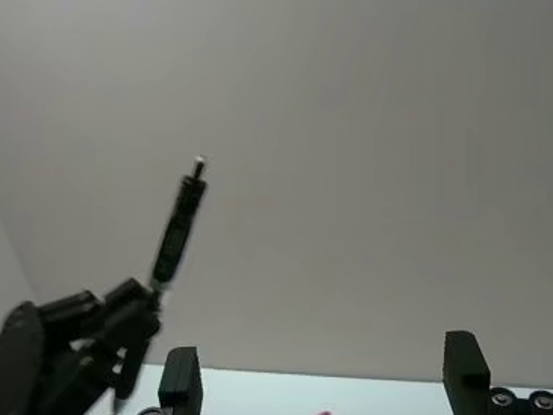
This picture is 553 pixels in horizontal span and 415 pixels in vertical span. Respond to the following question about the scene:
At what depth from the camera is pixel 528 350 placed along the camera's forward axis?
556 mm

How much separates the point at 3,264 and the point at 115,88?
447mm

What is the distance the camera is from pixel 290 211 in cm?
64.3

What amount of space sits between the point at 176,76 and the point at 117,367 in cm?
42.0

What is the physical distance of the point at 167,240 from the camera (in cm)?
26.4

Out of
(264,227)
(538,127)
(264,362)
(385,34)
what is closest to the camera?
(538,127)

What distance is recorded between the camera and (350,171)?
577 mm

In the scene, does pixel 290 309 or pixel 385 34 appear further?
pixel 290 309

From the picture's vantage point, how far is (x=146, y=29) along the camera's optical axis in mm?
643

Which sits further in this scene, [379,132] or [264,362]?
[264,362]

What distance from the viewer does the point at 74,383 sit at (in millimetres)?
272

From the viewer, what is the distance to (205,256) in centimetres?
75.3

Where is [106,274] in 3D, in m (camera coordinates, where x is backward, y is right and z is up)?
(-0.895, -0.248, -0.099)

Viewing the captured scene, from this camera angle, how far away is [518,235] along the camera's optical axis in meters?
0.510

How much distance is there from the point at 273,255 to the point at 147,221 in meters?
0.196

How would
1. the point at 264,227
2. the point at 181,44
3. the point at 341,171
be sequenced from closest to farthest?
1. the point at 341,171
2. the point at 181,44
3. the point at 264,227

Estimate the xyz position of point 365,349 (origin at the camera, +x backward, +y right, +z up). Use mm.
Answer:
(-670, 100, -158)

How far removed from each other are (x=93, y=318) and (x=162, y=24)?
0.418 m

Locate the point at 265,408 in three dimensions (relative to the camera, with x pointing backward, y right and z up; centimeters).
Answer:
(-70.7, -1.2, -23.4)

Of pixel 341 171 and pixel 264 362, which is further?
pixel 264 362

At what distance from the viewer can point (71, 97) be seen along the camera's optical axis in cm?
76.1

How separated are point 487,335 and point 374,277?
0.123 m

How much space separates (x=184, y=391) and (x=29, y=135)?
0.769 m
